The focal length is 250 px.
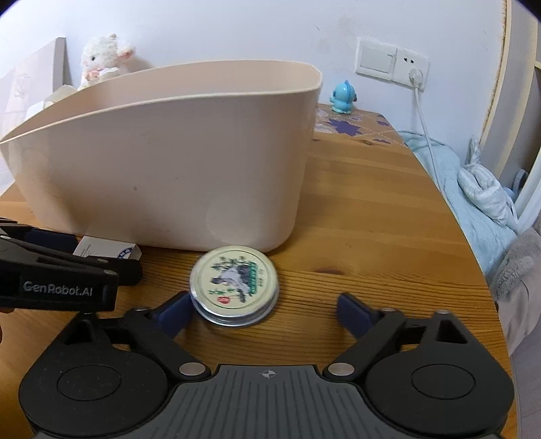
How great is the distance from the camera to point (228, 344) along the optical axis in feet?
0.462

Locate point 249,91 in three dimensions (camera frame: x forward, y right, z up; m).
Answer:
(0.259, -0.021, 0.172)

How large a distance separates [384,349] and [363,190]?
8.65 inches

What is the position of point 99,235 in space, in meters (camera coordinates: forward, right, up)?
(0.175, -0.138, 0.002)

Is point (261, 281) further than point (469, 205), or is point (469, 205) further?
point (469, 205)

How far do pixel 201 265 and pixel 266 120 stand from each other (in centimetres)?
8.7

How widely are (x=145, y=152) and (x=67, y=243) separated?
13.1 cm

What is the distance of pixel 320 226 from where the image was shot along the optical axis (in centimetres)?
21.5

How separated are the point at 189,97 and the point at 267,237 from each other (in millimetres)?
102

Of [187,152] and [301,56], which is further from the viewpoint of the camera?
[301,56]

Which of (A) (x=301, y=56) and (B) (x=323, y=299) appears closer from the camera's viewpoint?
(B) (x=323, y=299)

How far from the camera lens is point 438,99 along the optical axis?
43.8cm

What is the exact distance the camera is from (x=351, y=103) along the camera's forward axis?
447 mm

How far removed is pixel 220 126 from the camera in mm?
104

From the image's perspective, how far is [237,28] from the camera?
40.4 centimetres

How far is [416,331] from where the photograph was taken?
7.8 centimetres

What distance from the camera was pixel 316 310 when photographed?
0.158m

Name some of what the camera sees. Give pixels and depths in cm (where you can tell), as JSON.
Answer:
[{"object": "cable", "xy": [420, 112]}, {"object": "round tin", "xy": [233, 285], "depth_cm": 13.4}]
